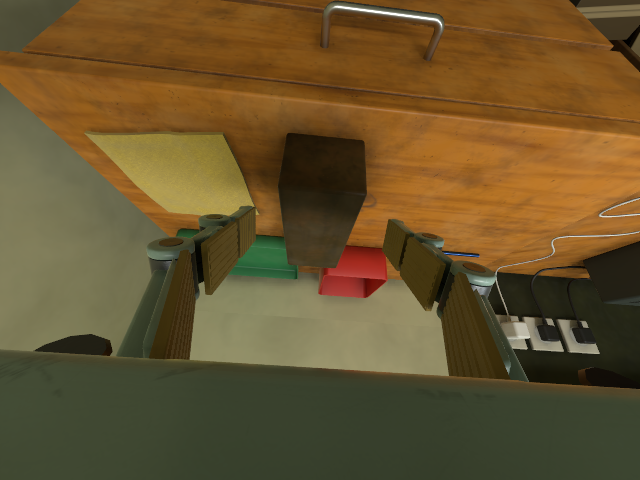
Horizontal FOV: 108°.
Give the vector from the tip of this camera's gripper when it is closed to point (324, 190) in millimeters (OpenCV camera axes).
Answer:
(3, -42, 15)

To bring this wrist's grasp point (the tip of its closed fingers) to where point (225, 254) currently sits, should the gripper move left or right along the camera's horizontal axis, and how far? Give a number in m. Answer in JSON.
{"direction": "left", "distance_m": 0.062}

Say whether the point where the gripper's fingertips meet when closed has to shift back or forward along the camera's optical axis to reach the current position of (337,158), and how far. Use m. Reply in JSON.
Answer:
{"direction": "forward", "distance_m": 0.033}

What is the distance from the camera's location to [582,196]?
31.3 cm

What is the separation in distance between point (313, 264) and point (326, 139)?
20.7cm

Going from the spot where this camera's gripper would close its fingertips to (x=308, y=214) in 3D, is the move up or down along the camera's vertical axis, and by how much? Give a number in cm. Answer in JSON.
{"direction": "up", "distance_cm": 2.4}

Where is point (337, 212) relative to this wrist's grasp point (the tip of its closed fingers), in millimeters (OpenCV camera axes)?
(17, -25, 44)

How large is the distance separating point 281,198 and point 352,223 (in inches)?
3.36

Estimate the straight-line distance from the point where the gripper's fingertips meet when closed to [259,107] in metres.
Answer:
0.140

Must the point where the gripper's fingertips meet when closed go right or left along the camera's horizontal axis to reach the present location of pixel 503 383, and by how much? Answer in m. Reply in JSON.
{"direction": "right", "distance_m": 0.024}

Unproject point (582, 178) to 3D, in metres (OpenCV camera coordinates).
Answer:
(0.321, -0.075, 0.283)

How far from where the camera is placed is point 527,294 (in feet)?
2.231

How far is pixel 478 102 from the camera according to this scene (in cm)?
23.9

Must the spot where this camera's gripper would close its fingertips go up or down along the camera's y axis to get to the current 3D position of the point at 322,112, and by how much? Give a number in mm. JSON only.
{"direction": "up", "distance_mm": 120}

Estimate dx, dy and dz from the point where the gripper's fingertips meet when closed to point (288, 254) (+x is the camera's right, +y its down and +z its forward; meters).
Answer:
(-0.049, 0.026, 0.155)

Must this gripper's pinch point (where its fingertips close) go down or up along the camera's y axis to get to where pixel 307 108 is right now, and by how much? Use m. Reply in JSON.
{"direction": "up", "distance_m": 0.122}

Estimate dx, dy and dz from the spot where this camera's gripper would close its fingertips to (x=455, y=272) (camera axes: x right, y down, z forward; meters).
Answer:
(0.071, 0.021, -0.077)

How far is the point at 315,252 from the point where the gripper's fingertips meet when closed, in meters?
0.144

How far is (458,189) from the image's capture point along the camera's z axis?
1.028ft

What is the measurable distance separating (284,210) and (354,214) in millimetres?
75
